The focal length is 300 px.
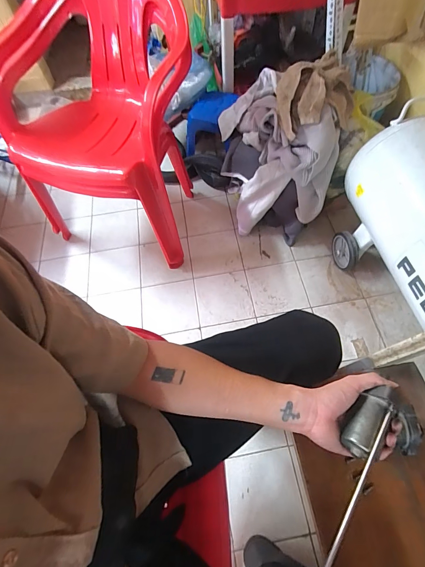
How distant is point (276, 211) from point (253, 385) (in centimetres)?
80.1

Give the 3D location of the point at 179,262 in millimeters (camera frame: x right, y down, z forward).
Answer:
(-121, -79, 1119)

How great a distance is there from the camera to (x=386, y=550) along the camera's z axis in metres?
0.47

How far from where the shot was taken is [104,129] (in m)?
0.95

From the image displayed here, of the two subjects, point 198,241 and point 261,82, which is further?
point 198,241

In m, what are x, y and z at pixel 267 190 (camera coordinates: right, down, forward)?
(0.193, -0.325, 1.037)

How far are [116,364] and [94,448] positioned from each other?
92 millimetres

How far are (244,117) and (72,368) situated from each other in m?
0.99

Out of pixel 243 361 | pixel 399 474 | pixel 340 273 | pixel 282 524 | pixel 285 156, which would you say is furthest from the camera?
pixel 340 273

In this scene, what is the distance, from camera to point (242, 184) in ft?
3.78

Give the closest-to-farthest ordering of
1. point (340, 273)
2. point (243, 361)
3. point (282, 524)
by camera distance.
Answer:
point (243, 361), point (282, 524), point (340, 273)

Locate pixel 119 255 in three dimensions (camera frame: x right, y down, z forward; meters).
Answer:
(-0.357, -0.113, 1.186)

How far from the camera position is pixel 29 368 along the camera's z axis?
27.5cm

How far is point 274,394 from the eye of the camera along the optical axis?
1.386 ft

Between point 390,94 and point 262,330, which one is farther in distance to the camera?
point 390,94

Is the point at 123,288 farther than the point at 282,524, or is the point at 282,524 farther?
the point at 123,288

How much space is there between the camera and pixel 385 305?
1041 mm

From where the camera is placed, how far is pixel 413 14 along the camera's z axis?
709mm

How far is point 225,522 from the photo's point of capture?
1.636 ft

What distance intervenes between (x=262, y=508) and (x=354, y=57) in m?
1.46

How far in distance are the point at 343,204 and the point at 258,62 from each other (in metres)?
0.68

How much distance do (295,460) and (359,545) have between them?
1.290 feet

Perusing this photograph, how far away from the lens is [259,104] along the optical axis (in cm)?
96.0
